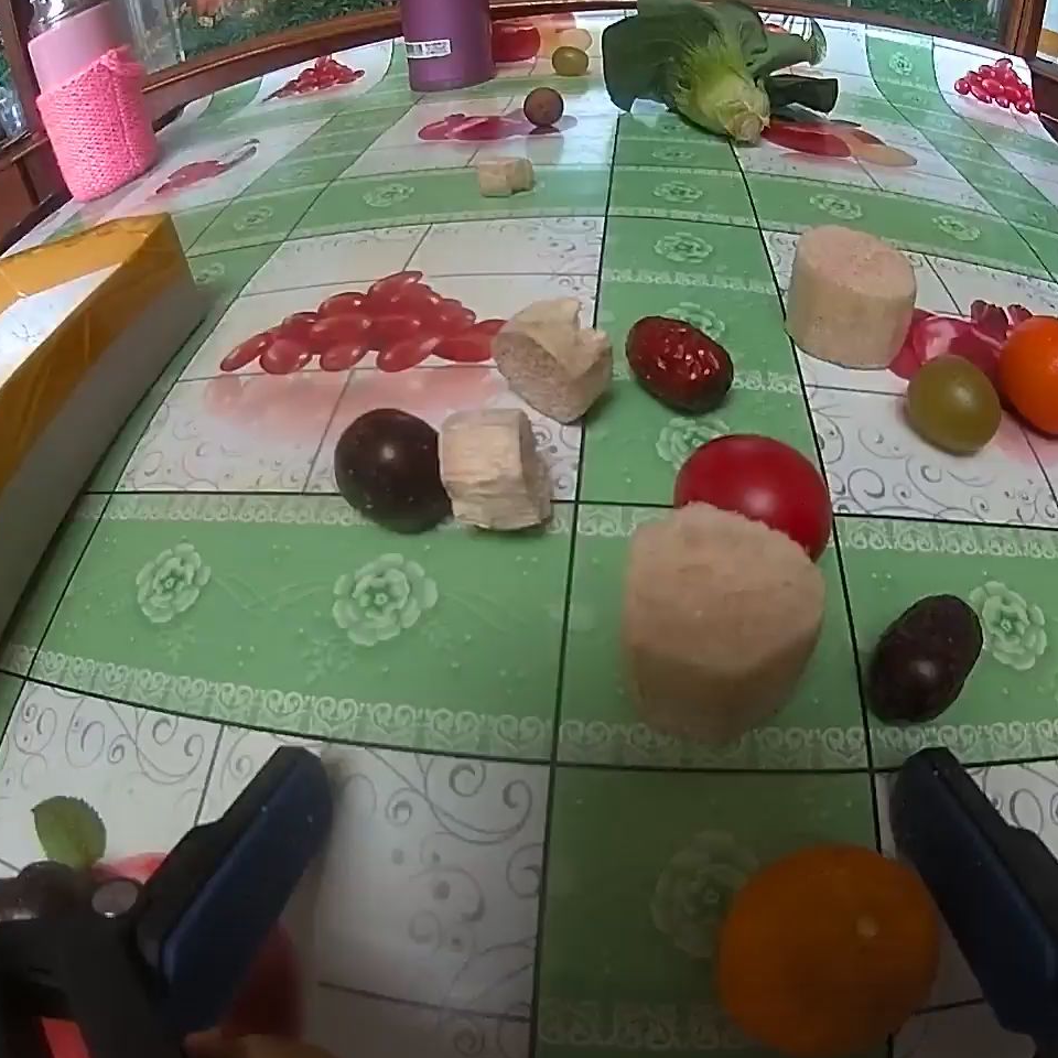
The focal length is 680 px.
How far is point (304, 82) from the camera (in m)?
0.434
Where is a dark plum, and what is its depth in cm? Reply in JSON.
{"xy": [925, 644], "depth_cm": 11.1}
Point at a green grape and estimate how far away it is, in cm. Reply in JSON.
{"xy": [954, 403], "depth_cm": 14.9}
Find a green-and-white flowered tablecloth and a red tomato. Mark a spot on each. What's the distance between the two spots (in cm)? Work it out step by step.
Green-and-white flowered tablecloth: at (401, 594), depth ≈ 13.6 cm
Red tomato: at (759, 489), depth ≈ 12.1 cm
Gap in the image plane ≈ 7.3 cm
Depth gap = 13.6 - 12.1 = 1.5 cm
Straight-line distance = √(gap in the image plane² + depth gap²) = √(7.3² + 1.5²) = 7.5 cm
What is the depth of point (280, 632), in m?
0.130
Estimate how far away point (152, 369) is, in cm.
17.5
